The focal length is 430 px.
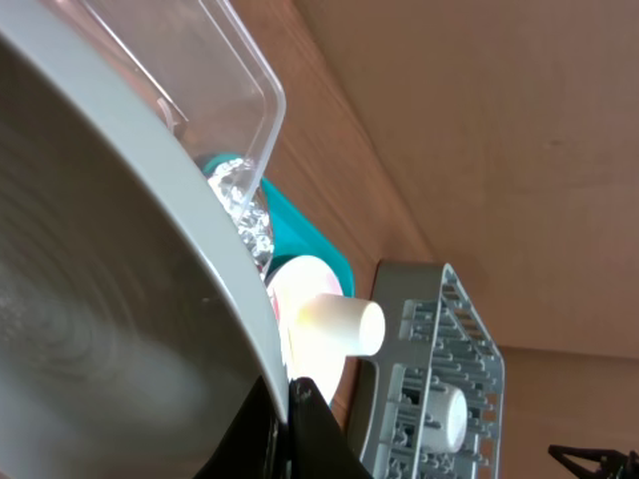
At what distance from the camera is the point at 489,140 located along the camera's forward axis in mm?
636

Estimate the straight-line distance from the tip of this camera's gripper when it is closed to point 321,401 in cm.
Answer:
1.9

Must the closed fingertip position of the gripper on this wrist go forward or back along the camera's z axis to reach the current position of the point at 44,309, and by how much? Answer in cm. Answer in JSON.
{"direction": "forward", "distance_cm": 2.5}

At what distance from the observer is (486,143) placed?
64.2cm

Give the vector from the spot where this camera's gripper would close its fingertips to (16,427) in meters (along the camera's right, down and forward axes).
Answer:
(-0.096, 0.031, 0.045)

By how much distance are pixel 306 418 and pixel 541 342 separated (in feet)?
3.981

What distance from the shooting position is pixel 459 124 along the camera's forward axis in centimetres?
62.8

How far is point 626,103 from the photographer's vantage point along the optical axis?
53.7cm

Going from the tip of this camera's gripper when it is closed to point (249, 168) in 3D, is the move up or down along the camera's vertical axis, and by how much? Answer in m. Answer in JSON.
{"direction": "up", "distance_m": 0.085}

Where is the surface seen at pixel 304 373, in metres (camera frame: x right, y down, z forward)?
(-0.019, 0.153, 0.494)

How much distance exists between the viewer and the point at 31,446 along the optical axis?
141 millimetres

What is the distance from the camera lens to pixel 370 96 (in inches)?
24.73

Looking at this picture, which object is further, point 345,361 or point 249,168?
point 345,361

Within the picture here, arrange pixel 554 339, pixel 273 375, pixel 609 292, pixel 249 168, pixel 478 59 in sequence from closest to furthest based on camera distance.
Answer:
pixel 273 375 < pixel 249 168 < pixel 478 59 < pixel 609 292 < pixel 554 339

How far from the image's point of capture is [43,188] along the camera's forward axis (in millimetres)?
91

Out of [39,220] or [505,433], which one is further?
[505,433]

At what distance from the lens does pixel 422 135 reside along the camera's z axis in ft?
2.174

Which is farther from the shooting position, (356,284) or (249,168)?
(356,284)

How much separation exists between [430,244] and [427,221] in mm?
77

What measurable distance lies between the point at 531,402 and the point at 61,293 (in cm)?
127.7

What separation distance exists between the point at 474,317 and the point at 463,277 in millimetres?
201

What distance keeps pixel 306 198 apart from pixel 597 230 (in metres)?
0.504

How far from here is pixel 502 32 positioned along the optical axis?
0.504 m

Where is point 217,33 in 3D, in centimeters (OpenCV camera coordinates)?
(-7.2, -14.5, 29.9)

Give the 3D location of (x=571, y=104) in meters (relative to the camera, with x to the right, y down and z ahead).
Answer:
(0.309, -0.166, 0.556)

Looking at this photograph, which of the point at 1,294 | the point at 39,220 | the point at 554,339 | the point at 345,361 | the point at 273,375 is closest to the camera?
the point at 273,375

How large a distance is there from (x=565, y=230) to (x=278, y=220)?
52.9 cm
